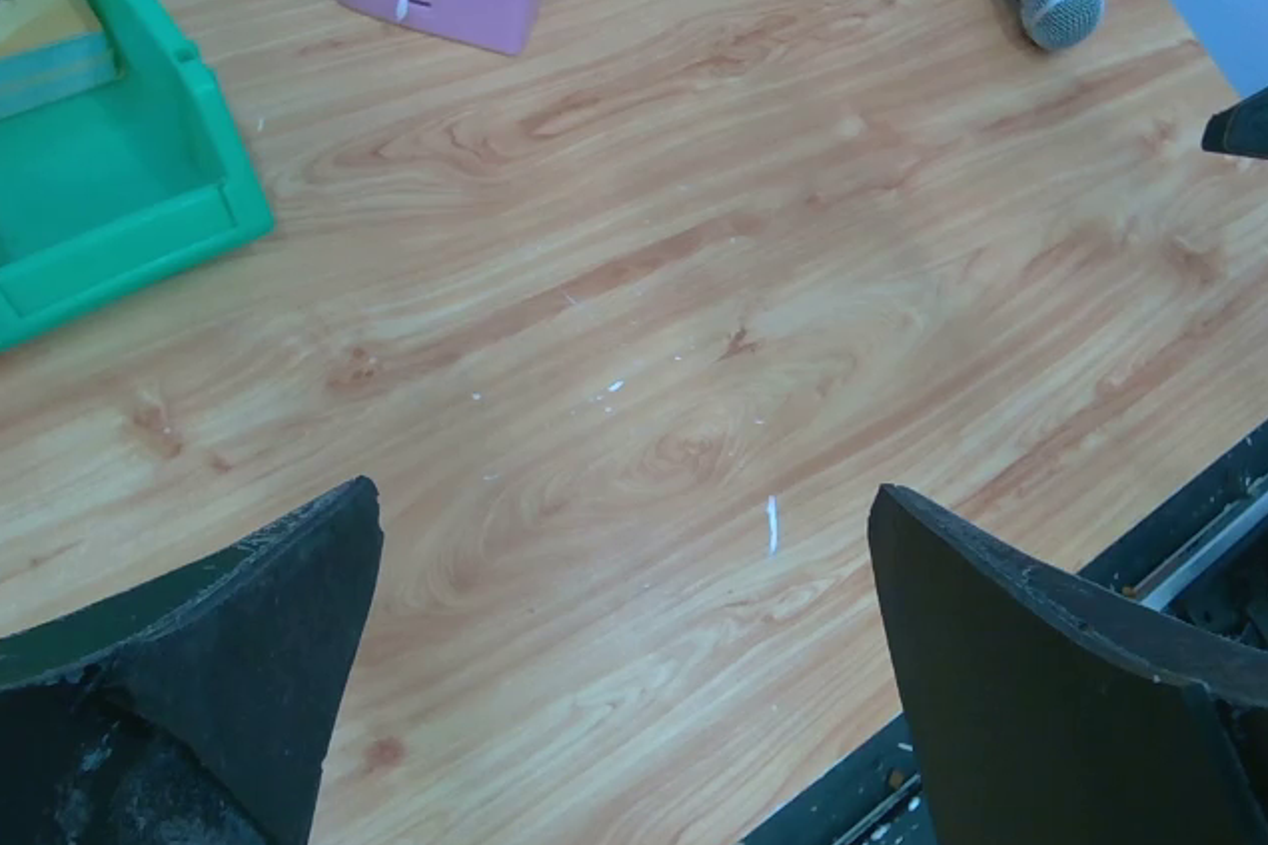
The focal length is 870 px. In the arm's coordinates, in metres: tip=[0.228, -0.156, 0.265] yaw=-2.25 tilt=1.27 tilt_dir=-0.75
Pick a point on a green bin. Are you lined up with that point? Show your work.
Green bin: at (66, 202)
Going straight down, the gripper lands at: (477, 641)
Gap right in the image ≈ -0.199 m
Gap up in the image ≈ 0.181 m
Image right, in the arm's axes = (cos(yaw), sin(yaw)) = (cos(-2.25), sin(-2.25)) = (-0.628, -0.778)
Image up, in the arm's axes = (-sin(yaw), cos(yaw)) = (0.778, -0.628)
Move = gap right * image right + gap up * image up = -0.199 * (-0.628, -0.778) + 0.181 * (0.778, -0.628) = (0.266, 0.041) m
Goal = tip + move = (0.228, -0.156) + (0.266, 0.041) = (0.494, -0.115) m
Distance to move = sqrt(0.266^2 + 0.041^2) = 0.269 m
Lined up (within 0.02 m)? 0.269 >= 0.02, so no
